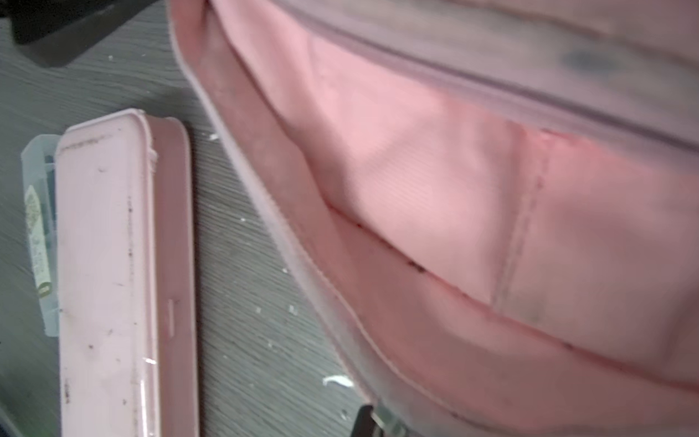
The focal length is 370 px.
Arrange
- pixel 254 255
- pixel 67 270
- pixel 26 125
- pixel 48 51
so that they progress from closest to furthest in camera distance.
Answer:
pixel 48 51 < pixel 254 255 < pixel 67 270 < pixel 26 125

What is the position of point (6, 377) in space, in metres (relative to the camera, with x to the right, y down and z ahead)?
(-0.289, 0.127, 0.358)

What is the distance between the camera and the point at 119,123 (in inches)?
8.02

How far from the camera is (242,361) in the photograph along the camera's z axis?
19.8cm

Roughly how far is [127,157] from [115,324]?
8.0 centimetres

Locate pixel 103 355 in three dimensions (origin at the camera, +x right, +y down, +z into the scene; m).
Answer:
(-0.126, 0.066, 0.212)

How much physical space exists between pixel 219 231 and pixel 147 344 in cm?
6.0

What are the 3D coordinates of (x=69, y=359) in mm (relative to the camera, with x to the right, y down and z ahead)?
(-154, 73, 230)

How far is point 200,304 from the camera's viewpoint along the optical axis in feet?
0.707

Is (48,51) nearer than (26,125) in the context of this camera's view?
Yes

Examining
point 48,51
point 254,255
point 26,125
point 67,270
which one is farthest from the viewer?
point 26,125

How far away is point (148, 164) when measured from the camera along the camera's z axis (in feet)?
0.652

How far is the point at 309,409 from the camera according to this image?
0.176 metres

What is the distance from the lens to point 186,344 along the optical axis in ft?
0.682

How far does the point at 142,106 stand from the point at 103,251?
87 mm

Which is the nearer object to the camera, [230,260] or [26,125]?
[230,260]

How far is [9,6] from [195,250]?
0.390 feet

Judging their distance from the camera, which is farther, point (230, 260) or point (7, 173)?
point (7, 173)

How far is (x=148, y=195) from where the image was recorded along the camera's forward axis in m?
0.198

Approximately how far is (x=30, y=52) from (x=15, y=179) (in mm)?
268

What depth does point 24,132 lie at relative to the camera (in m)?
0.336

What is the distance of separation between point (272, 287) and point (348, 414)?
0.064 meters

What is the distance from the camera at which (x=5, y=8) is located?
13.8 centimetres
